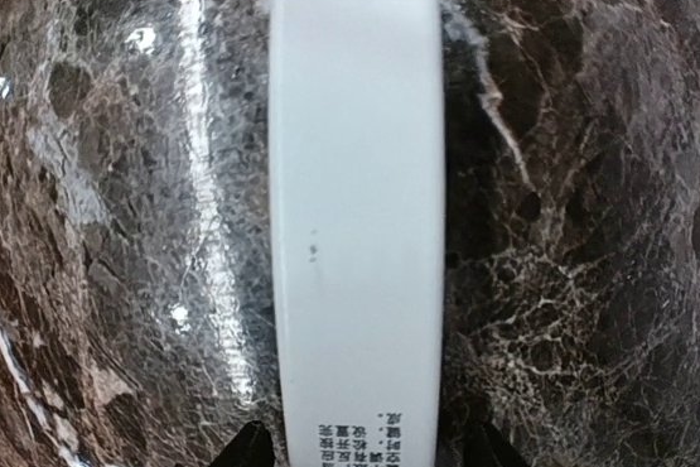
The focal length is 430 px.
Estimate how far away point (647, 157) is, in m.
0.087
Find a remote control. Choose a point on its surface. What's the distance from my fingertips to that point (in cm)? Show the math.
Where the fingertips would meet: at (370, 443), depth ≈ 9.4 cm
Remote control: at (357, 200), depth ≈ 6.7 cm
Forward = object depth − fingertip depth = 6.7 − 9.4 = -2.7 cm
Right of the fingertips ≈ -0.2 cm
Down from the fingertips ≈ -5.6 cm
Straight-line distance = √(forward² + right² + down²) = √((-2.7)² + (-0.2)² + (-5.6)²) = 6.2 cm
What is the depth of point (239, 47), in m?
0.090
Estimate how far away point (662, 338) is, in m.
0.092
